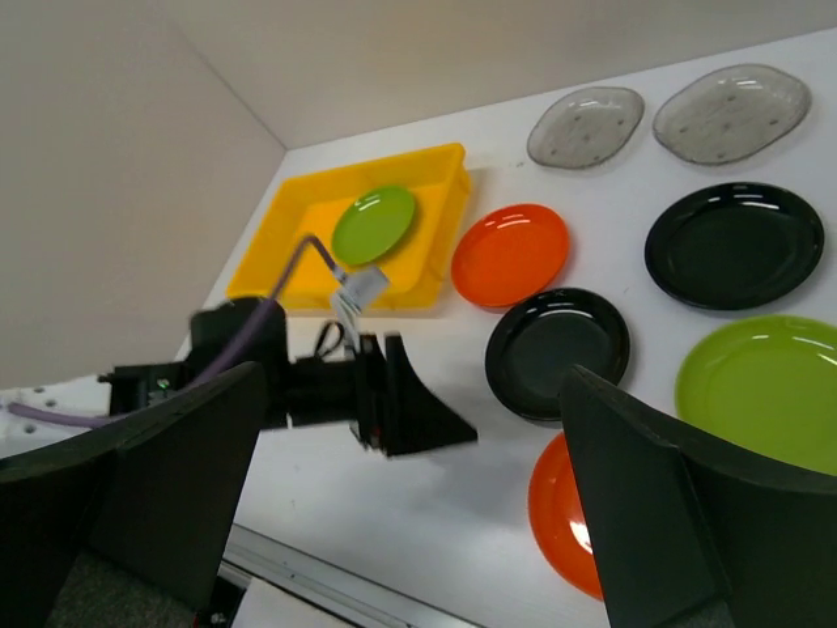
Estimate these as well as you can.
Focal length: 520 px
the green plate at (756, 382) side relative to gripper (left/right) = Right
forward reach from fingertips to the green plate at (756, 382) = 6 in
